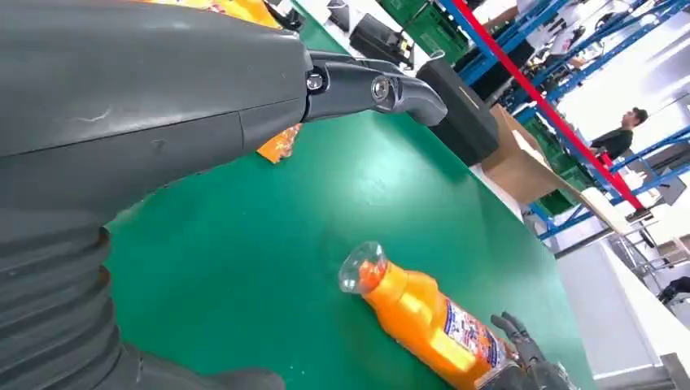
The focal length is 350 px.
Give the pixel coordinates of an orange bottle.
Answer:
(430, 322)

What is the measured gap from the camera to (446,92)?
769mm

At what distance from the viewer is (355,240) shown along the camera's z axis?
1.397 ft
